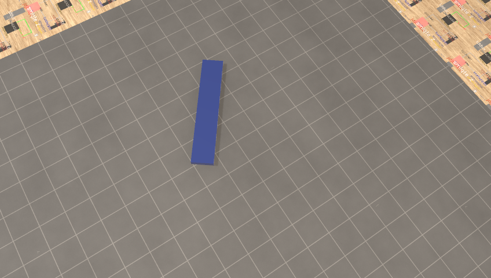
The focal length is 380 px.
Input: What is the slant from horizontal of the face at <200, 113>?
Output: around 0 degrees
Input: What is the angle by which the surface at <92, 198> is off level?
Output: around 0 degrees
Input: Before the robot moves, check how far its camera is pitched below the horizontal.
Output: around 69 degrees
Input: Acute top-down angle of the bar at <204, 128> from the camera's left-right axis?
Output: around 87 degrees
